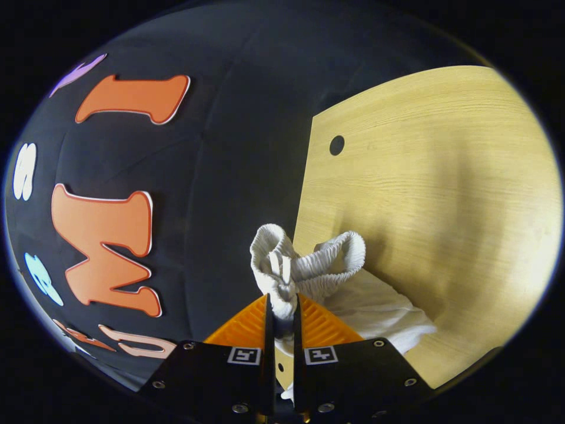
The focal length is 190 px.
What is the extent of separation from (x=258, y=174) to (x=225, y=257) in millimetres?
247

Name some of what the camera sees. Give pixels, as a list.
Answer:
- waist [278,265]

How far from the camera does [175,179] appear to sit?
1.139ft

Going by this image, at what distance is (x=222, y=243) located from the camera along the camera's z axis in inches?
17.02

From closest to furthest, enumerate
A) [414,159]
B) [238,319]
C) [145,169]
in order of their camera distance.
[238,319]
[414,159]
[145,169]

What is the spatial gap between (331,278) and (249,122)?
422 mm

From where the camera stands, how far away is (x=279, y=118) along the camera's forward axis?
441 mm

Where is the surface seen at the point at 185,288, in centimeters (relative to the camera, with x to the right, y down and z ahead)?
(-25.2, 22.4, 40.5)

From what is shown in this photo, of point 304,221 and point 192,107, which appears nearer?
point 192,107

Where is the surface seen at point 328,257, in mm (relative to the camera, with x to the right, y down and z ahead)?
(39, 44, 152)

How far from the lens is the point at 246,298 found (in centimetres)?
50.0

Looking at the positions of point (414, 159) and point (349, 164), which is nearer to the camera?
point (414, 159)

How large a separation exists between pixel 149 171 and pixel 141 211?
0.10m

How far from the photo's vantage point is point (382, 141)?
24.1cm

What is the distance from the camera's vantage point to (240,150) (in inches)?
16.12

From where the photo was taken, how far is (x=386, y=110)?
0.22m

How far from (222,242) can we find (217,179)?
17.1cm

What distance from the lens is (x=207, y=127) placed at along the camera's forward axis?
14.06 inches
